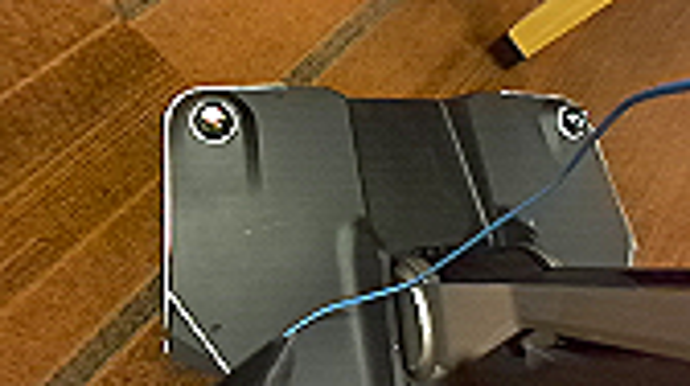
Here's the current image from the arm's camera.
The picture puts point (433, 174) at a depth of 541 mm.
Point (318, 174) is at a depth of 456 mm.
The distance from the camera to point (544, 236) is 526 mm.
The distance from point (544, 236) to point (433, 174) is 178 mm.
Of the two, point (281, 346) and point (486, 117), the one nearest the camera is point (281, 346).
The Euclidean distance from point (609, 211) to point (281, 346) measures 635 mm.
